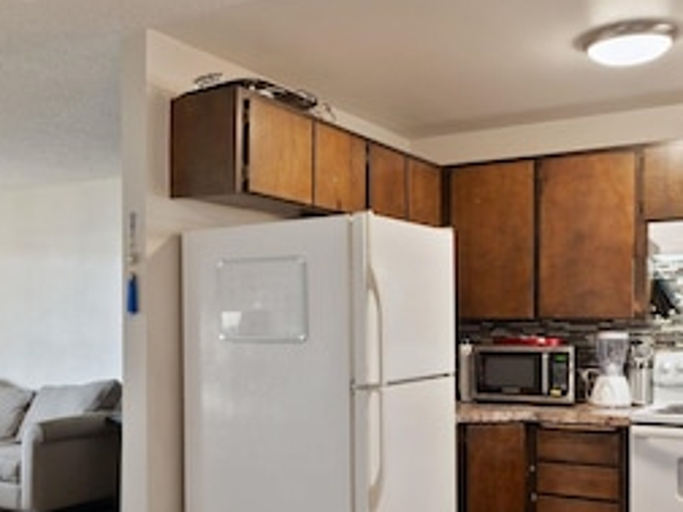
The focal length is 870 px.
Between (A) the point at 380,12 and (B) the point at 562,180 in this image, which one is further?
(B) the point at 562,180

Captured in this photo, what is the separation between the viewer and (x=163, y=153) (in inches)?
119

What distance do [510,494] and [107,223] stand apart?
11.6 ft

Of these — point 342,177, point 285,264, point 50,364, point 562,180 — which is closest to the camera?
point 285,264

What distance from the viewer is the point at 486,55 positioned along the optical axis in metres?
3.51

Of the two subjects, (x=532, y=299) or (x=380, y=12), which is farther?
(x=532, y=299)

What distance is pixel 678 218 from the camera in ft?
13.4

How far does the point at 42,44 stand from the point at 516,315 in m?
2.52

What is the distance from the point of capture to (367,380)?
2.67m

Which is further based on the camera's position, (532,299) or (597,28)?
(532,299)

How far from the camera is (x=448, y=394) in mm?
3269

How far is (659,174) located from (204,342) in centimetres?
232

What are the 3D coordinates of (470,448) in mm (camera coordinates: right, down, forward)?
(547, 843, 3800)

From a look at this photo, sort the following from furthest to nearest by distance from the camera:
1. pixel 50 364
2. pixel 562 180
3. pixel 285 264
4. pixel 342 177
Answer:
pixel 50 364, pixel 562 180, pixel 342 177, pixel 285 264

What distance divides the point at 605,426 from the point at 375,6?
1.94 meters

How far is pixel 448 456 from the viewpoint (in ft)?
10.6

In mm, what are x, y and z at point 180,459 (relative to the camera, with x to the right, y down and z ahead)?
(-582, 730, 3009)

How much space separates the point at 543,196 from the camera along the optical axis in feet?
14.2

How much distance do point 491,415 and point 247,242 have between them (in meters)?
1.52

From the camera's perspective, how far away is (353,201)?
3701 millimetres

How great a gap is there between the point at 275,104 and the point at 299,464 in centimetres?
129

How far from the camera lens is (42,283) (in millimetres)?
6351

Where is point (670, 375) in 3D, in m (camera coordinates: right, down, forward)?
(1.46, 0.55, 4.05)
